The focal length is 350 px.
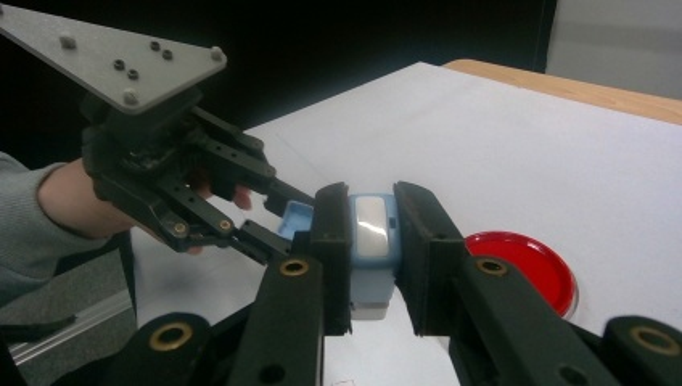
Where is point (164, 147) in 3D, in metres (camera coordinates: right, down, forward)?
(-0.095, -0.025, 0.189)

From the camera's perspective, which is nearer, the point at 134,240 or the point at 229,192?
the point at 229,192

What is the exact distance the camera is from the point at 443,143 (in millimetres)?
384

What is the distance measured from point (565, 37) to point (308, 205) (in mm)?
1749

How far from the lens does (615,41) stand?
135.3 cm

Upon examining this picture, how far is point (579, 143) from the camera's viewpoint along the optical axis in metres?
0.337

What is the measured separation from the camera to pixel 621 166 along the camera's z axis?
30.1 cm

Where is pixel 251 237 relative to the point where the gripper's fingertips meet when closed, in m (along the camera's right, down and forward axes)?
(-0.056, 0.017, 0.072)

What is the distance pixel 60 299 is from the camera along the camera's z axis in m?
1.260

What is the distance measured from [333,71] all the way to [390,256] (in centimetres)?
84.2

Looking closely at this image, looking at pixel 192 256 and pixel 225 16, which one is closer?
pixel 192 256

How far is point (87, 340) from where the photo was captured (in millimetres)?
1099

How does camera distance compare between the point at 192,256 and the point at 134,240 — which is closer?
the point at 192,256

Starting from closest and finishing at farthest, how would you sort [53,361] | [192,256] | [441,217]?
[441,217], [192,256], [53,361]

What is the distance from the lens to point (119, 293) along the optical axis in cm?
123.2

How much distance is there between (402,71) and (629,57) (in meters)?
1.307

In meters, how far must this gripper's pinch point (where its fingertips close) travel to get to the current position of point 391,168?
0.260

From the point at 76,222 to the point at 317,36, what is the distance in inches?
28.38

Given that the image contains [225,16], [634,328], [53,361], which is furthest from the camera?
[53,361]

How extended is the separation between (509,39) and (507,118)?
0.936m

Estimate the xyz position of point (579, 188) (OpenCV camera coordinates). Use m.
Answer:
(0.199, -0.003, 0.289)

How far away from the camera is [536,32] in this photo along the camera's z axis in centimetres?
118.4

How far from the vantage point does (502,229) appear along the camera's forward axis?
0.270 metres

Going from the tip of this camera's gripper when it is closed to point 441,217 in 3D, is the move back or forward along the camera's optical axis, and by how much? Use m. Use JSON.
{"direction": "back", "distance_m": 0.030}

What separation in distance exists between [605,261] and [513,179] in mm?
104

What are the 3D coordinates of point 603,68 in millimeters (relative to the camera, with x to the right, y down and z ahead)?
(1081, -509, 1422)

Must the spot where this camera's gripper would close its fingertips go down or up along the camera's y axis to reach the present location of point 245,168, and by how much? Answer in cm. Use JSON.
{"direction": "up", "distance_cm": 2.1}
